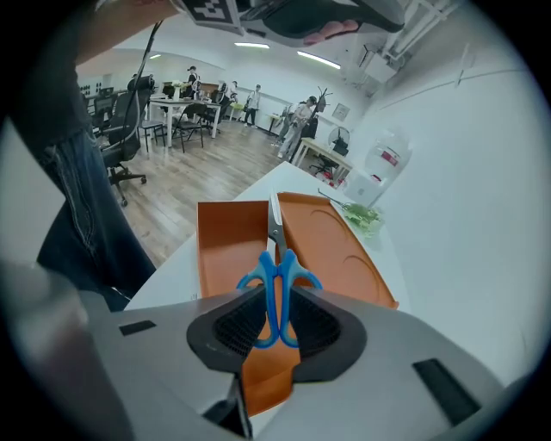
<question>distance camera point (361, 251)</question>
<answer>0.21 m</answer>
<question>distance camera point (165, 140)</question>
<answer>1.66 m</answer>
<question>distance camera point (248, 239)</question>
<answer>0.23 m</answer>
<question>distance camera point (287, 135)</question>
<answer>2.96 m</answer>
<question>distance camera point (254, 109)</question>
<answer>3.93 m</answer>
